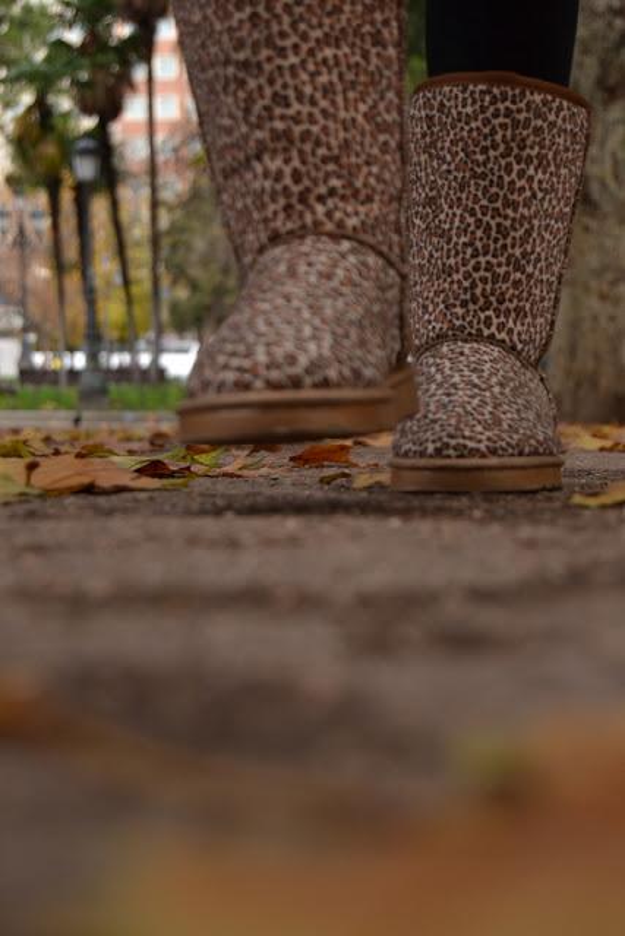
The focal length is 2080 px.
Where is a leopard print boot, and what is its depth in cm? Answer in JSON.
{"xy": [486, 278], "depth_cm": 160.8}
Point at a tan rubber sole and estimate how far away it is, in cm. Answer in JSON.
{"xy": [299, 413], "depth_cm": 153.2}
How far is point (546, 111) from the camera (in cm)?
160.1
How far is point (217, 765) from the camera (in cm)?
141.5
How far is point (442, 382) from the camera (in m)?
1.596
